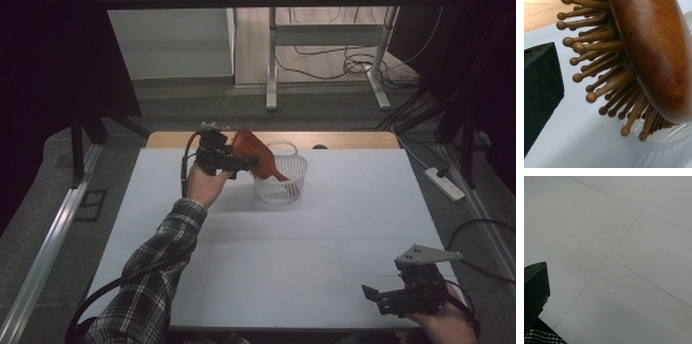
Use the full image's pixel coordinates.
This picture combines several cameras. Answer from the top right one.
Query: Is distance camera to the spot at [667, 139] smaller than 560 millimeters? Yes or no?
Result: yes
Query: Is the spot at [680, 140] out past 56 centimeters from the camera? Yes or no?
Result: no
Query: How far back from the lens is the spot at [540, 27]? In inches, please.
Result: It's roughly 12.1 inches from the lens.
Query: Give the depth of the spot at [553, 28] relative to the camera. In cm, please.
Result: Its depth is about 28.8 centimeters.
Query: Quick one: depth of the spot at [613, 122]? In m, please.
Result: 0.239 meters from the camera.
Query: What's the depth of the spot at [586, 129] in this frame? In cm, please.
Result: Close to 23.3 centimeters.
